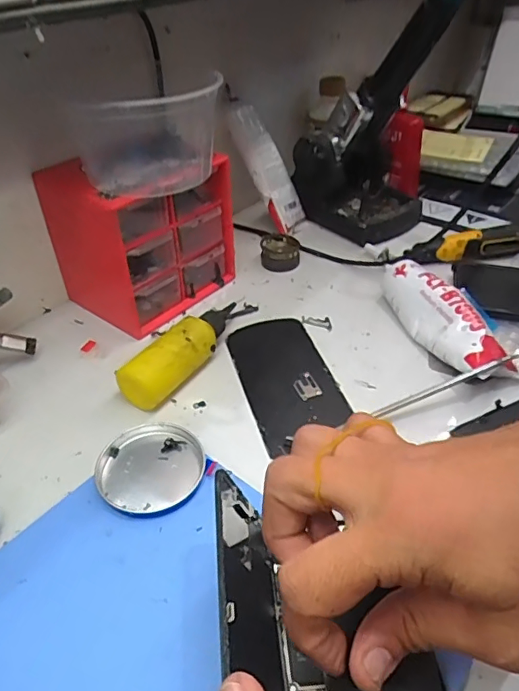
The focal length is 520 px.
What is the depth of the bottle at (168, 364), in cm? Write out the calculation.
Edge pixels: (121, 394), (236, 303)
Real size ≈ 11.3 cm
Size in pixels = √((236 - 121)² + (394 - 303)²) = 147 px
Depth = focal length × real size / size in pixels = 520 × 11.3 / 147 = 40.0 cm
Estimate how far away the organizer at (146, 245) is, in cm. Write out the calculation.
Edge pixels: (51, 245), (234, 245)
Real size ≈ 16.1 cm
Size in pixels = 234 - 51 = 183 px
Depth = focal length × real size / size in pixels = 520 × 16.1 / 183 = 45.7 cm
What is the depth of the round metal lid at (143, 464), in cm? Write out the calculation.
Edge pixels: (94, 470), (205, 470)
Real size ≈ 6.9 cm
Size in pixels = 205 - 94 = 111 px
Depth = focal length × real size / size in pixels = 520 × 6.9 / 111 = 32.3 cm
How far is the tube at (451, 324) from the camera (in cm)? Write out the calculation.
Edge pixels: (396, 263), (477, 368)
Real size ≈ 10.7 cm
Size in pixels = √((477 - 396)² + (368 - 263)²) = 133 px
Depth = focal length × real size / size in pixels = 520 × 10.7 / 133 = 41.8 cm
